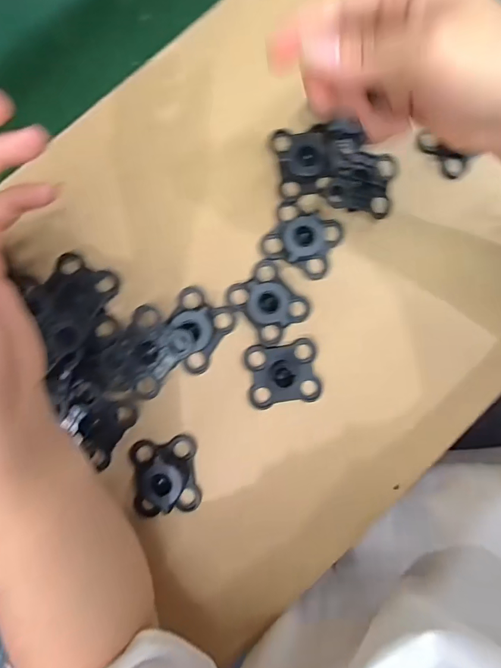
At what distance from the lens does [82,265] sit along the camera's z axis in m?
0.32

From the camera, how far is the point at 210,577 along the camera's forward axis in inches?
13.90

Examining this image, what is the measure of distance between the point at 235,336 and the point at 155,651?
0.21m

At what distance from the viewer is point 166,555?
35.0 cm

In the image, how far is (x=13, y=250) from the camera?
12.74 inches

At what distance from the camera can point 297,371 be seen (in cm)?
33.0

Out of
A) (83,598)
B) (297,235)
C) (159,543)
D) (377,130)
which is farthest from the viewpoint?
(159,543)

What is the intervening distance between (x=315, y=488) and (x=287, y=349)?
11.8 centimetres

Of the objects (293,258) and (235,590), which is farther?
(235,590)

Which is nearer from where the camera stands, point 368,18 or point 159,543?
point 368,18

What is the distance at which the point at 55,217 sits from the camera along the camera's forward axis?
0.33 metres

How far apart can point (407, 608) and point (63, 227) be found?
1.205 feet

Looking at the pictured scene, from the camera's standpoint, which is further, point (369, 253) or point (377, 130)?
point (369, 253)

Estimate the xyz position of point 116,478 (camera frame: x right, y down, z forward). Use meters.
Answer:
(-0.104, 0.112, 0.340)

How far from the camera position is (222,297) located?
0.33 m

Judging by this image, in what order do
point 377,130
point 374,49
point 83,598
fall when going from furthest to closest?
point 83,598
point 377,130
point 374,49

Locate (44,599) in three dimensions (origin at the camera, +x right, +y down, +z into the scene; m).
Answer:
(-0.107, 0.139, 0.237)

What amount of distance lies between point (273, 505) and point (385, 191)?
272 millimetres

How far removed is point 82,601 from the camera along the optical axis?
252 mm

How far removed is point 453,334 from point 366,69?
0.746 feet

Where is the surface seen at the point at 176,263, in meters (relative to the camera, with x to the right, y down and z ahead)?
(-0.060, -0.060, 0.336)

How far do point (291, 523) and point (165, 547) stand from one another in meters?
0.10

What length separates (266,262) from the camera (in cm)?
32.8
